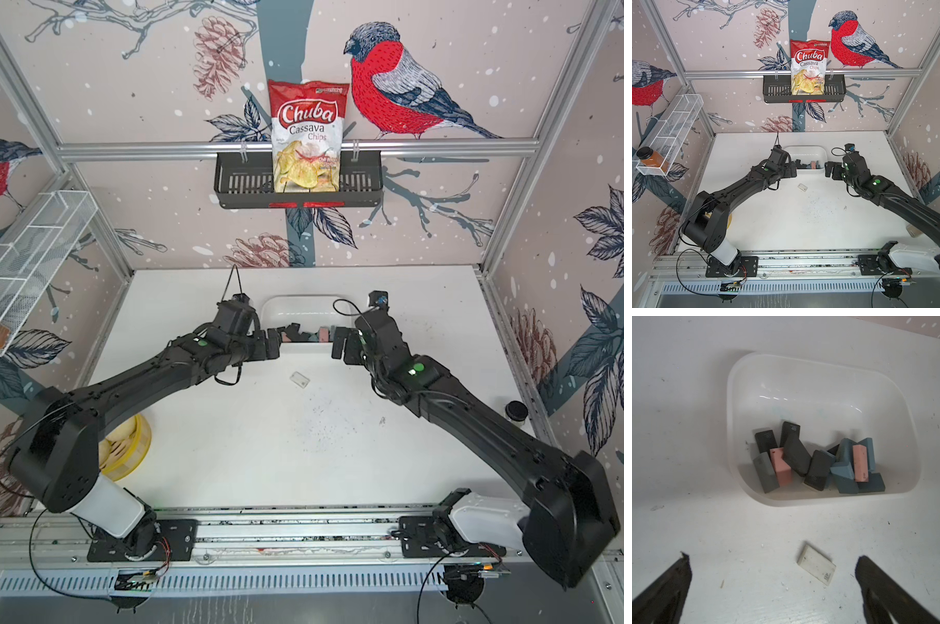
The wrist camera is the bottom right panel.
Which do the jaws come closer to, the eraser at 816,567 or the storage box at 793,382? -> The eraser
